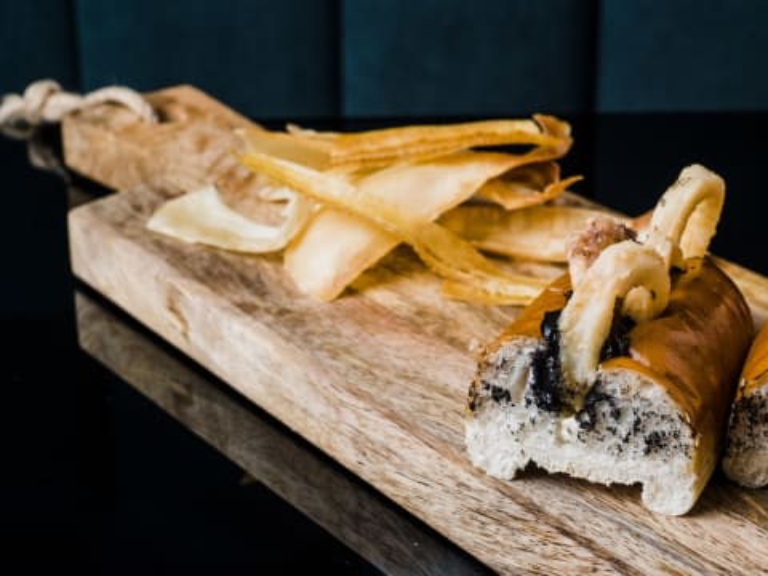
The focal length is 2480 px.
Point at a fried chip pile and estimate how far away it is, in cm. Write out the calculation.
Location: (399, 205)
Endpoints: (149, 221), (594, 212)
Apparent size = sqrt((594 - 149)^2 + (221 - 212)^2) = 445 px
Actual size ≈ 15.4 cm
Depth = focal length * actual size / apparent size = 2480 * 15.4 / 445 = 85.8 cm
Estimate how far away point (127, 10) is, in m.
1.090
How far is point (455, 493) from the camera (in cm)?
72.4
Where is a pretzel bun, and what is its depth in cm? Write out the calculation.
Location: (623, 399)
Endpoints: (466, 437), (744, 354)
Apparent size = sqrt((744 - 466)^2 + (437 - 354)^2) = 290 px
Actual size ≈ 8.3 cm
Depth = focal length * actual size / apparent size = 2480 * 8.3 / 290 = 71.0 cm
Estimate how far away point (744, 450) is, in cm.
71.3
